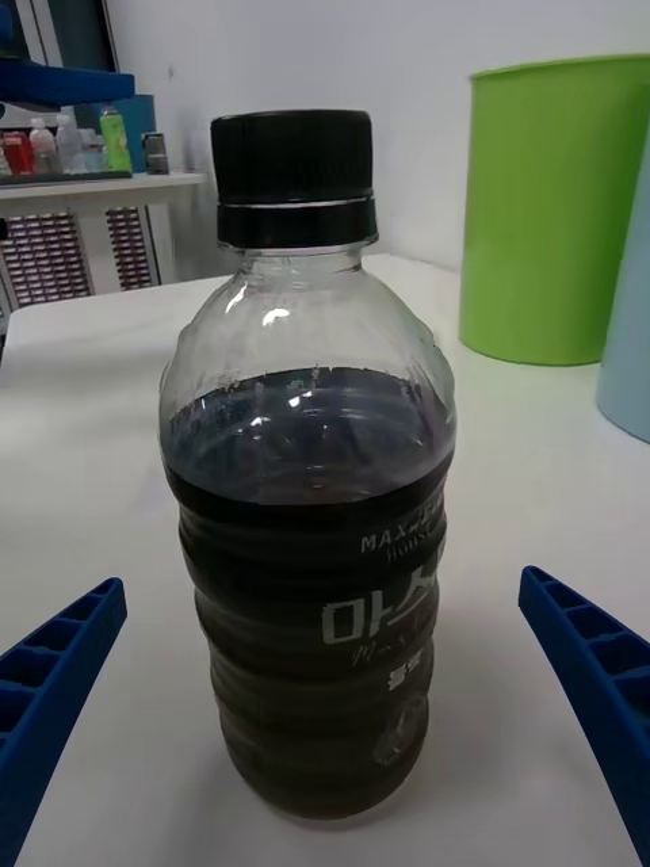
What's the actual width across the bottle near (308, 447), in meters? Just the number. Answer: 0.060
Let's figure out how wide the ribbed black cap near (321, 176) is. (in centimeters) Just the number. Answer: 2.8
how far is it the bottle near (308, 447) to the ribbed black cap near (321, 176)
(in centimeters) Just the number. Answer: 4.7
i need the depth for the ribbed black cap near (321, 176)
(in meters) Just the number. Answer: 0.089
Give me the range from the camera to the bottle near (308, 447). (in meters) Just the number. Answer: 0.098
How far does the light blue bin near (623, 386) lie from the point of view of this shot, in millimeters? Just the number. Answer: 349
